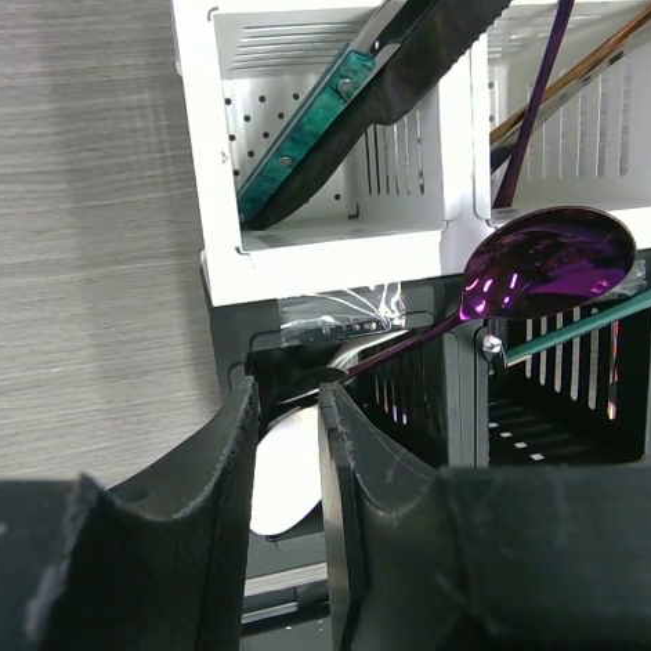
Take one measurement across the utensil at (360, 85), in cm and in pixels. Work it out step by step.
Physical size ≈ 3.1 cm
Edges: (334, 61), (397, 120)
Size in pixels = sqrt((397 - 334)^2 + (120 - 61)^2) = 86 px
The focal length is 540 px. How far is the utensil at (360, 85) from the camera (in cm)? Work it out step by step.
Depth = focal length * physical size / size in pixels = 540 * 3.1 / 86 = 19.5 cm
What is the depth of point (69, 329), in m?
0.299
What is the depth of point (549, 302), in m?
0.173
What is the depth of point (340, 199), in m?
0.296
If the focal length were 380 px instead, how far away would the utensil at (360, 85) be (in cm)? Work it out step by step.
Depth = focal length * physical size / size in pixels = 380 * 3.1 / 86 = 13.7 cm
